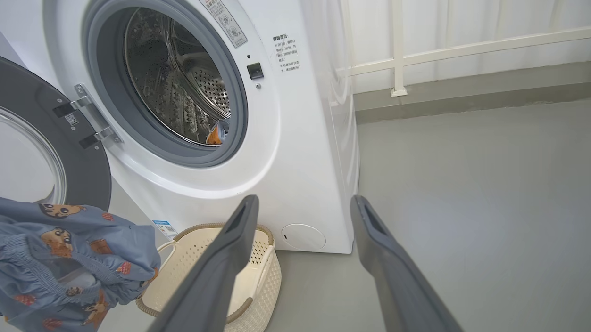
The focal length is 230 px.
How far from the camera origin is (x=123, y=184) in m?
0.594

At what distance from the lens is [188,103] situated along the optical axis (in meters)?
0.684

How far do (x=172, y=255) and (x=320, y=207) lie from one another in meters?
0.391

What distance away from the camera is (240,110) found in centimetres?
40.9

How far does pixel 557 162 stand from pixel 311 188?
0.737 m

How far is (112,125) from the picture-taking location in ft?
1.683

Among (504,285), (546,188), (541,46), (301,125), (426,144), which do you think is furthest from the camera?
(541,46)

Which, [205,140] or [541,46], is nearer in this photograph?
[205,140]

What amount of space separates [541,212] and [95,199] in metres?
1.022

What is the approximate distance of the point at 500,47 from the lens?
973 millimetres

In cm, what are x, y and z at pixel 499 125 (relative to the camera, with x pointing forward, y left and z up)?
(82.6, -75.3, 15.2)

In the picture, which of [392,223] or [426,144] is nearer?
[392,223]

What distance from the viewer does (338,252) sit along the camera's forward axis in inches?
22.45

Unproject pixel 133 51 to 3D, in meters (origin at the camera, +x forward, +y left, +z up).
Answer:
(0.519, 0.373, 0.264)

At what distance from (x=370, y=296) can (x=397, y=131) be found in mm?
722

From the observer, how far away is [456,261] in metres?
0.496

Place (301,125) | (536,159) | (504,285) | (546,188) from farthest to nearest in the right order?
(536,159) > (546,188) > (504,285) > (301,125)

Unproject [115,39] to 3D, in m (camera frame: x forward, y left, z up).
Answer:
(0.438, 0.353, 0.249)

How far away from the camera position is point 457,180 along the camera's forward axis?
68.1cm

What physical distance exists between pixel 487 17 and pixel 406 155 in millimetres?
713

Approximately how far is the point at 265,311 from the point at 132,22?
2.099 ft

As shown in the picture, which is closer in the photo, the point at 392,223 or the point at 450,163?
the point at 392,223

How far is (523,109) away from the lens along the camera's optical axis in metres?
0.861
